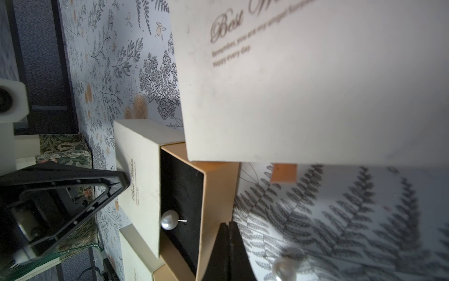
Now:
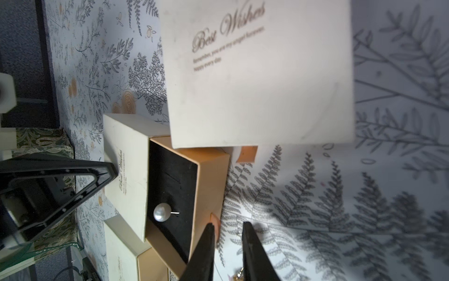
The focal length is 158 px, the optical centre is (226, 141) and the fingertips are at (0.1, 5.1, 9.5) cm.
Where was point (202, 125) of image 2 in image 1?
[225, 134]
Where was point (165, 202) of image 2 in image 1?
[173, 210]
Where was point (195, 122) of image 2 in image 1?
[216, 130]
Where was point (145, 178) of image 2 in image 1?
[157, 189]
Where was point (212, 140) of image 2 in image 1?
[240, 153]
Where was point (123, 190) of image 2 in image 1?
[135, 200]
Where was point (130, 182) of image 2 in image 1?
[142, 193]
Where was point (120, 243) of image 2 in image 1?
[135, 255]
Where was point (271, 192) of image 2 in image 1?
[309, 212]
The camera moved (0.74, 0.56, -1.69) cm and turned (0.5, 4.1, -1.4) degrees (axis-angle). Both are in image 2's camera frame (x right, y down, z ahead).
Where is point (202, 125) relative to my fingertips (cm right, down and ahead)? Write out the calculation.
In image 1: (225, 134)
Lens distortion: small
With the camera's turn undone = (225, 134) rotated by (-0.5, -4.1, 1.4) degrees = (214, 135)
Disparity in x = 214 - 202 = 12 px
Pixels from centre = 214 - 226 = -12 px
Depth = (focal length × move right - pixels from centre × move ahead) / disparity = (158 × 0.74 - (-12) × (-1.69)) / 12 = (116.92 - 20.28) / 12 = 96.64 / 12 = 8.1 cm
Right of the camera = (x - centre x) × depth / focal length = (202 - 226) × 8.1 / 158 = -1.2 cm
Down from the camera = (y - centre y) × depth / focal length = (125 - 141) × 8.1 / 158 = -0.8 cm
From the fingertips = (right, down, depth) - fingertips = (-1.2, -0.8, 8.1) - (0.1, 5.1, 9.5) = (-1.3, -5.9, -1.4) cm
If I closed now, would that point be between the fingertips? no
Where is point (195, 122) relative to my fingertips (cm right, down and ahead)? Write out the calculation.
In image 1: (216, 130)
Lens distortion: small
With the camera's turn undone = (216, 130) rotated by (-0.5, -4.1, 1.4) degrees = (205, 131)
Disparity in x = 205 - 195 = 10 px
Pixels from centre = 205 - 226 = -21 px
Depth = (focal length × move right - pixels from centre × move ahead) / disparity = (158 × 0.74 - (-21) × (-1.69)) / 10 = (116.92 - 35.49) / 10 = 81.43 / 10 = 8.1 cm
Right of the camera = (x - centre x) × depth / focal length = (195 - 226) × 8.1 / 158 = -1.6 cm
Down from the camera = (y - centre y) × depth / focal length = (122 - 141) × 8.1 / 158 = -1.0 cm
From the fingertips = (right, down, depth) - fingertips = (-1.6, -1.0, 8.1) - (0.1, 5.1, 9.5) = (-1.7, -6.1, -1.4) cm
If I closed now, would that point be between the fingertips? no
